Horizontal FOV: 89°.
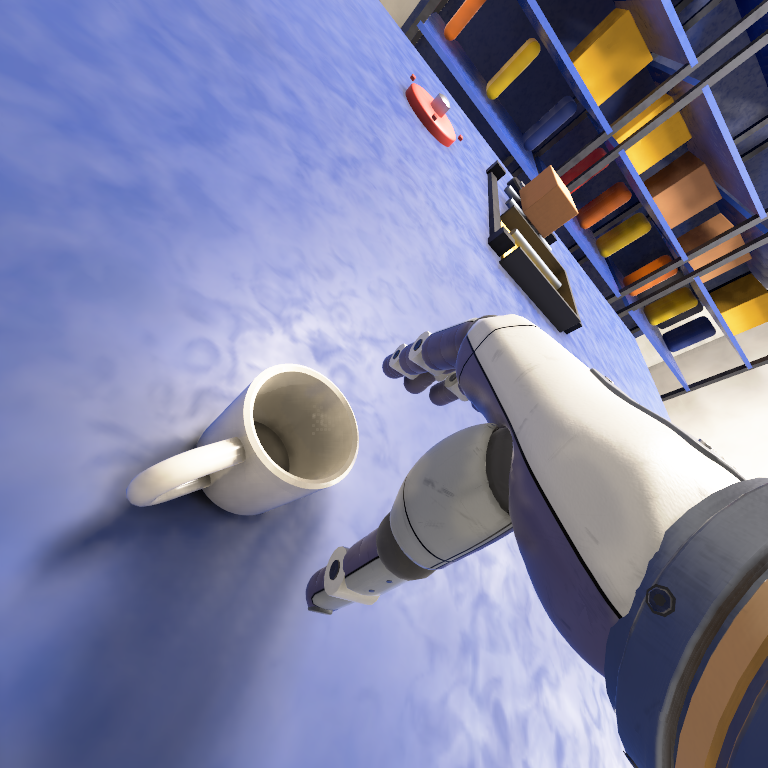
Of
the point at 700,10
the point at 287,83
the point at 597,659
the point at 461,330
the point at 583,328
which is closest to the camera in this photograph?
the point at 597,659

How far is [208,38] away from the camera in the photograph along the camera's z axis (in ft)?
1.240

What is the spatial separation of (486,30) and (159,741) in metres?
4.606

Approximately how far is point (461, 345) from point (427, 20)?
3.500 metres

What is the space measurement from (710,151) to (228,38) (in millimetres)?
4030

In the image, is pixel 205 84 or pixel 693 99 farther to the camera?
pixel 693 99

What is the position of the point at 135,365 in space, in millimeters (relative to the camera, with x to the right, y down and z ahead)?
(-125, -9, 197)

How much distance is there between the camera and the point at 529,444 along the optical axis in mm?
86

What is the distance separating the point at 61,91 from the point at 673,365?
191.79 inches

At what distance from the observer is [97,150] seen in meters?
0.237

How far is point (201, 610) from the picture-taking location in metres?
0.171

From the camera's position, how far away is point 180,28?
0.353 metres

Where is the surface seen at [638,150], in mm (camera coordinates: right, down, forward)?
(1971, -1808, 3021)

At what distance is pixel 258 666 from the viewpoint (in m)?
0.176

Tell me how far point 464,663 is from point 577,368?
244mm

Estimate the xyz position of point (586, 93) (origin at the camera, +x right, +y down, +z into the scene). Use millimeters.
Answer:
(1313, -1883, 2529)

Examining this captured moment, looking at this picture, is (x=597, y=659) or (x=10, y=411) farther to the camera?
(x=10, y=411)

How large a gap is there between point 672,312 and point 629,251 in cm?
92.8

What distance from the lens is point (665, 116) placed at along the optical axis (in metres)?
2.546

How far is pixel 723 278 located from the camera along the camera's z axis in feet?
14.645

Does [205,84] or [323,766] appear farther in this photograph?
[205,84]

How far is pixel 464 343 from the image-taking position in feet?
0.442

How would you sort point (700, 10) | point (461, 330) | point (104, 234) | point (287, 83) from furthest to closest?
point (700, 10) → point (287, 83) → point (104, 234) → point (461, 330)
